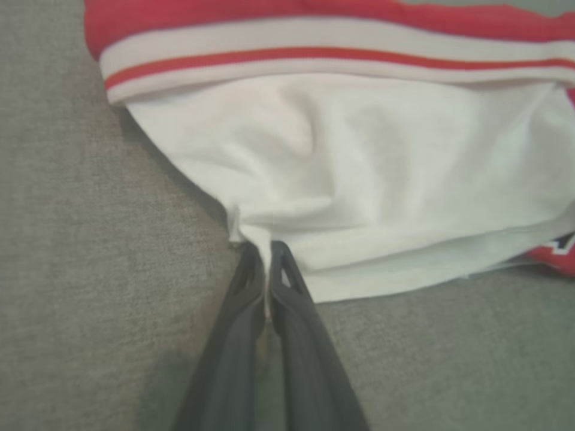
Operator: How far off is the surface at (31, 95) from whoever took this picture? Use a full sentence.
Robot: Looking through the camera, the surface at (31, 95) is about 10.5 cm away.
Operator: Is it the surface at (309, 322) or the surface at (434, 324) that's farther from the camera? Use a full sentence.
Robot: Of the surface at (309, 322) and the surface at (434, 324), the one farther from the camera is the surface at (434, 324).
Operator: In terms of distance from the camera, by what margin does the surface at (523, 257) exceed the surface at (386, 370)? Use a full sentence.
Robot: From the camera, the surface at (523, 257) is more distant than the surface at (386, 370) by 2.4 cm.
Operator: The surface at (550, 119) to the surface at (386, 370), how far? Use a full sentence.
Robot: A string stretched from the surface at (550, 119) to the surface at (386, 370) would measure 10.2 cm.
Operator: What's the range from the camera to the surface at (550, 119)? Use a full sentence.
Robot: Along the camera's viewing axis, the surface at (550, 119) is 10.1 cm out.
